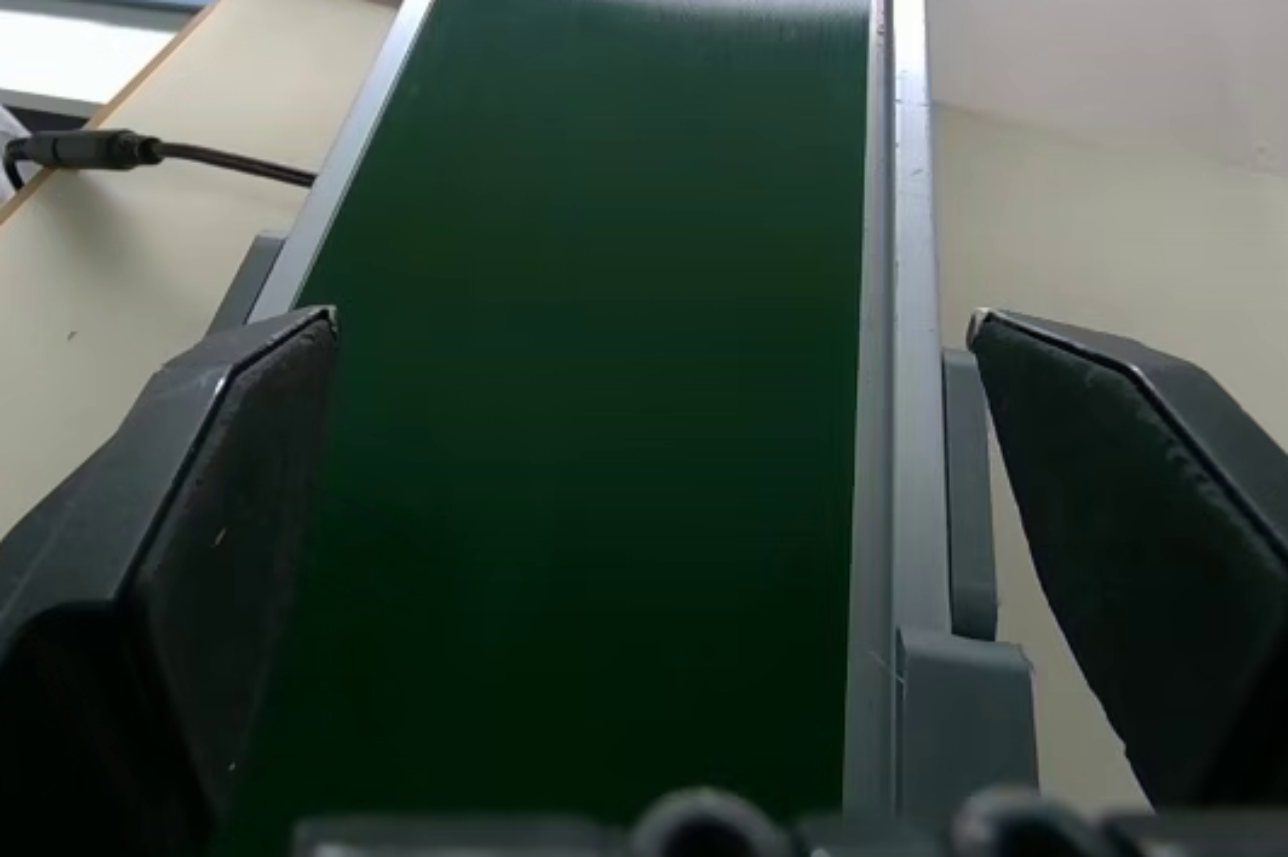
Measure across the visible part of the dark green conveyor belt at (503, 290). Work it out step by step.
Actual size ~ 8.2 cm
Opposite edges: (305, 283), (857, 304)
Size in the image = sqrt((857 - 305)**2 + (304 - 283)**2) = 552 px
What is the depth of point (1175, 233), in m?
0.201
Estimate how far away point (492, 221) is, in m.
0.155
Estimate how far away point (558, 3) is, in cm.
18.8
